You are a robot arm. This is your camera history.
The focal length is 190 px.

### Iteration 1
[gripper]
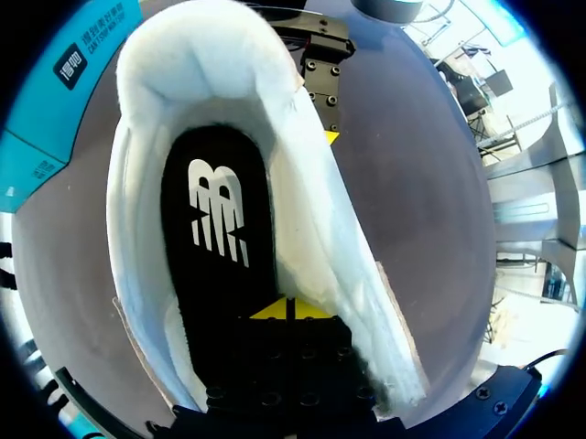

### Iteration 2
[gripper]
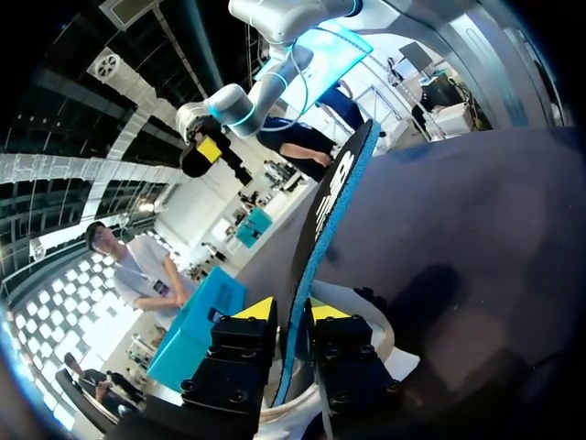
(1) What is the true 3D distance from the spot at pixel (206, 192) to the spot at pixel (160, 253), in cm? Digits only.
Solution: 605.2
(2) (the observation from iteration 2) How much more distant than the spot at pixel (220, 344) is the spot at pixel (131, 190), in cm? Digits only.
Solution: 519.8
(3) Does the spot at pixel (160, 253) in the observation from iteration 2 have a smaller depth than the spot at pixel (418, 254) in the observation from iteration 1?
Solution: No.
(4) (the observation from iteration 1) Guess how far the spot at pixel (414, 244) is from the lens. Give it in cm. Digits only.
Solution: 16.5
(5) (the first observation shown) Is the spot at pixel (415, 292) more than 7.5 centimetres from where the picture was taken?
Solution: Yes.
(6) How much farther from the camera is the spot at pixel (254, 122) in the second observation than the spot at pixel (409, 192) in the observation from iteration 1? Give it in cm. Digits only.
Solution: 33.1
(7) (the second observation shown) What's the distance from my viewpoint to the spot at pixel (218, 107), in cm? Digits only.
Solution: 41.2
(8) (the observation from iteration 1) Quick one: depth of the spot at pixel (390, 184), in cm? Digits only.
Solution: 16.2
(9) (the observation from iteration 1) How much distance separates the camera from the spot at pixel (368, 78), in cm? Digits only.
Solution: 17.2
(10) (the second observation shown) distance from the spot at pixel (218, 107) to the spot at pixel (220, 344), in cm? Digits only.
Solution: 51.8
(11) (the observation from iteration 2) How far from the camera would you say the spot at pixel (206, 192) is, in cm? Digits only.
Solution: 648.5
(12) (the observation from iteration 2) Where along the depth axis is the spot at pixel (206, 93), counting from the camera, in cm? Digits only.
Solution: 480.8
